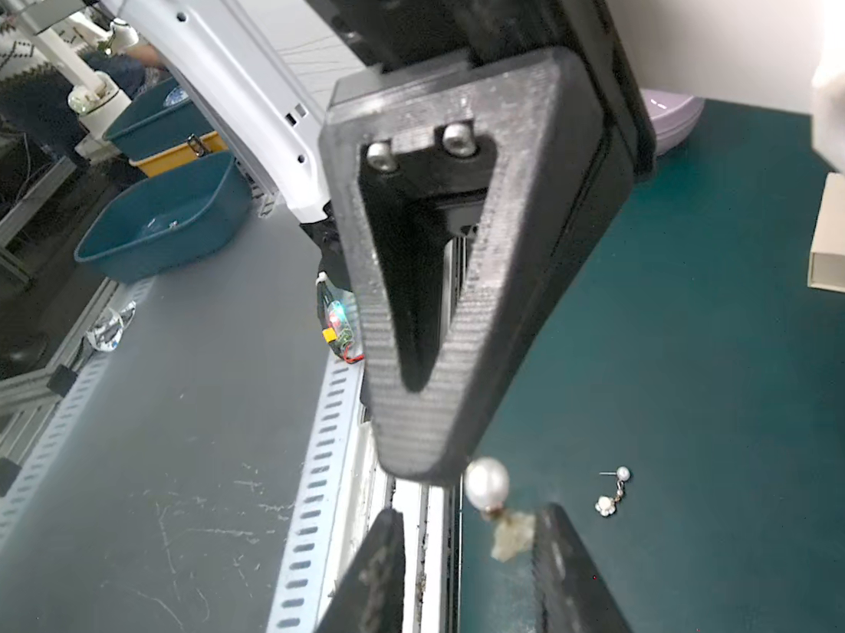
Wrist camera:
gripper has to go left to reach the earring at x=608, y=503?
No

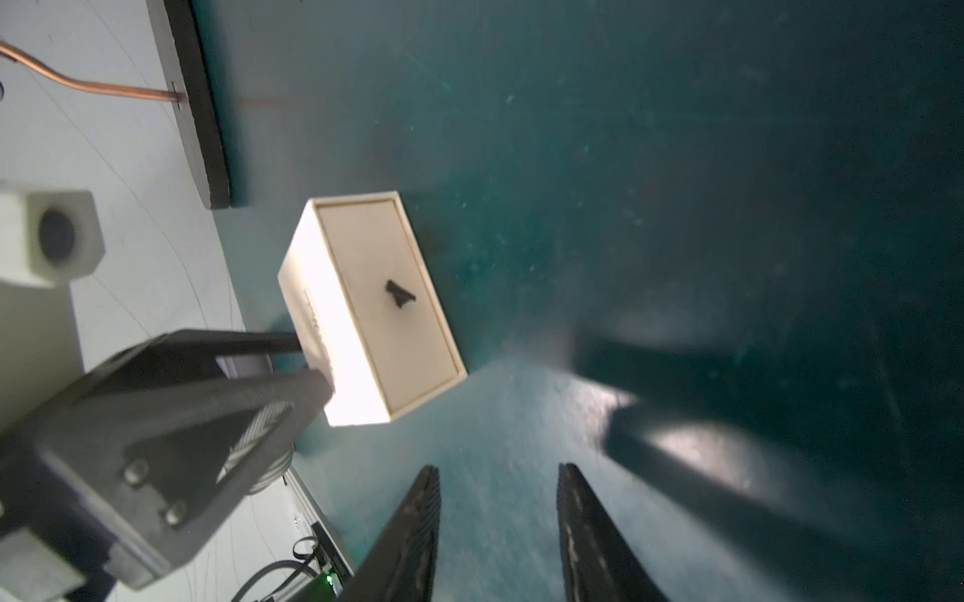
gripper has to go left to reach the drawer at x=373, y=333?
Yes

